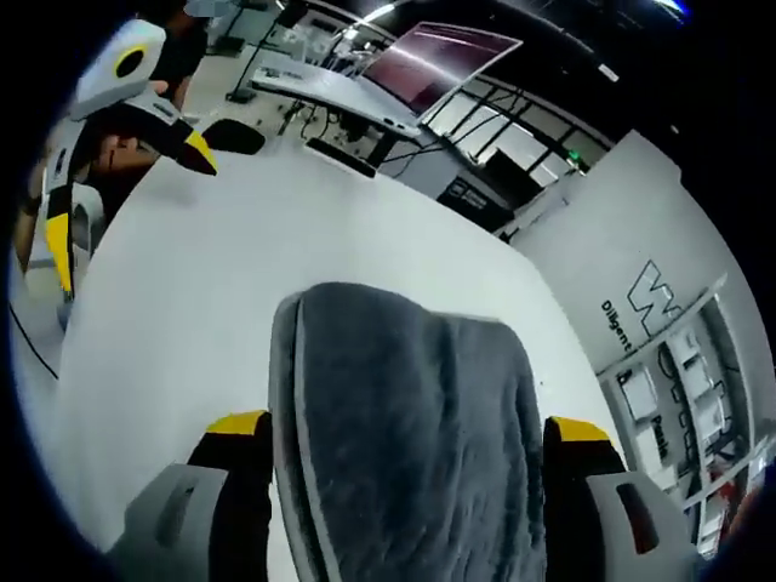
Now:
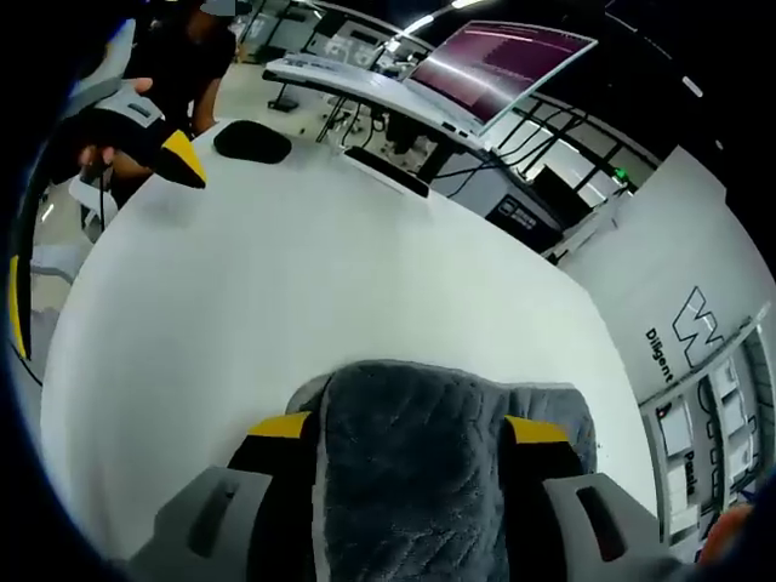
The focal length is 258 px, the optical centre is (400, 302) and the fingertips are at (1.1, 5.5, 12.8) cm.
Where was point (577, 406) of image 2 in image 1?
[509, 339]
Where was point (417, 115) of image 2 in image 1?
[364, 113]
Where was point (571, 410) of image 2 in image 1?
[503, 340]
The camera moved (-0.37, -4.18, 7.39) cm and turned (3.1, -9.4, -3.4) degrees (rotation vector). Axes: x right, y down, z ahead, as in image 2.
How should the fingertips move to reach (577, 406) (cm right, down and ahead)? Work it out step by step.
Match in image 1: (509, 339)
Lens distortion: too large to triangulate
Depth ~ 22.9 cm
Right of the camera ~ 20.5 cm
Down from the camera ~ 12.1 cm
Offset = (right, down, depth) - fingertips = (20.5, 12.1, 22.9) - (1.1, 5.5, 12.8) = (19.4, 6.6, 10.1) cm
If I closed now, would that point be between the fingertips? no
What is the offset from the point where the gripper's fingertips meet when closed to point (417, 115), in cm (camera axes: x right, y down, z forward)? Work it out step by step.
Match in image 1: (364, 113)
Lens distortion: too large to triangulate
Depth ~ 21.5 cm
Right of the camera ~ 1.8 cm
Down from the camera ~ -19.2 cm
Offset = (right, down, depth) - fingertips = (1.8, -19.2, 21.5) - (1.1, 5.5, 12.8) = (0.7, -24.7, 8.7) cm
If I closed now, would that point be between the fingertips? no
